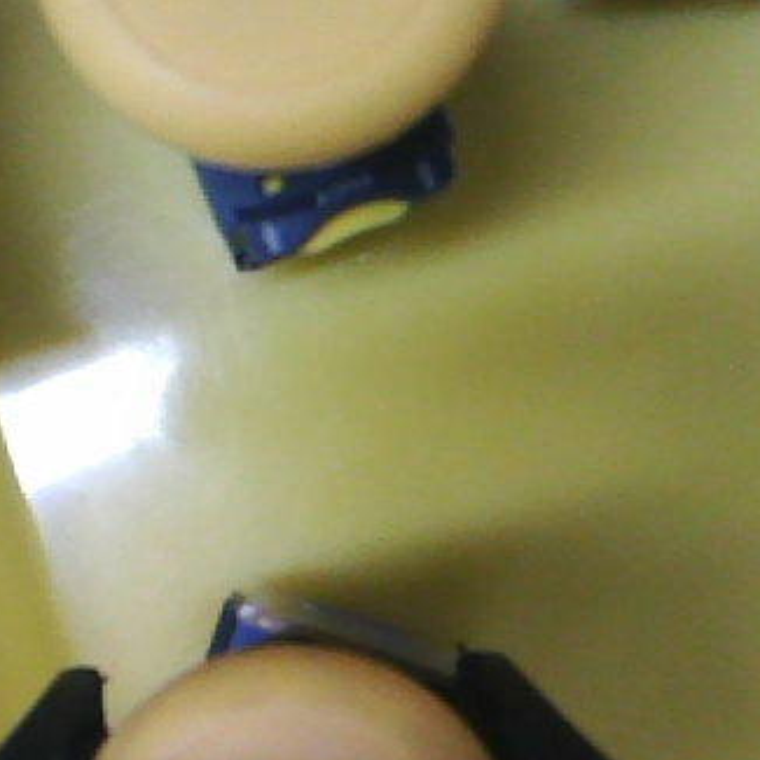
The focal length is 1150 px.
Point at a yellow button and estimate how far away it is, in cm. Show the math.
Pixel: (267, 33)
Endpoints: (57, 36), (485, 36)
Apparent size = 485 − 57 = 428 px
Actual size ≈ 3.3 cm
Depth = focal length × actual size ÷ apparent size = 1150 × 3.3 ÷ 428 = 8.9 cm
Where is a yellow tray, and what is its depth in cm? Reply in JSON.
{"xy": [658, 419], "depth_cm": 16.4}
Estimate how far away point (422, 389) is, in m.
0.164
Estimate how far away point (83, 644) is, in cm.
16.7
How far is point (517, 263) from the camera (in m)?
0.163
